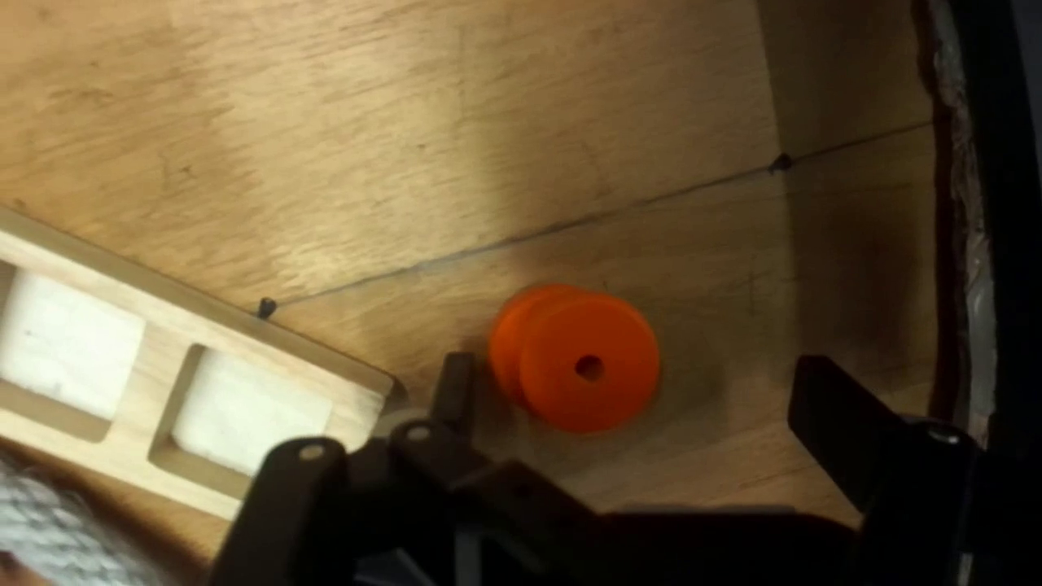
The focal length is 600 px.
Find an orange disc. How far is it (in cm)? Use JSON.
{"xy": [573, 347], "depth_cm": 14.9}
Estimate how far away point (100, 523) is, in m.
0.171
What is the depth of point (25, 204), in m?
0.155
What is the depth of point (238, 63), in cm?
14.8
